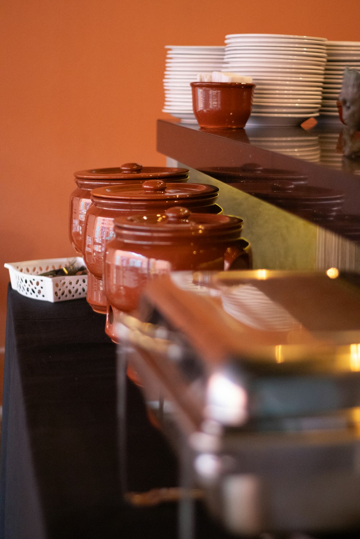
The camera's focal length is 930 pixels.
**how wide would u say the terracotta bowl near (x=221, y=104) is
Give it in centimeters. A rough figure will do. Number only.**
14

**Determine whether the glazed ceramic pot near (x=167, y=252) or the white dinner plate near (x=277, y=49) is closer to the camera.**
glazed ceramic pot

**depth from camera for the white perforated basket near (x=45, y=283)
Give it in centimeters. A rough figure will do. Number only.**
226

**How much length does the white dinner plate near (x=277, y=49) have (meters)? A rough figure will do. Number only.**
0.24

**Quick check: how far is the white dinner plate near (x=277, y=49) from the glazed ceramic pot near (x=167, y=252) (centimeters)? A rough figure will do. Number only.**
82

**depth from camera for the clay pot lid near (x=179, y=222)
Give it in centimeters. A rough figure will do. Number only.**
160

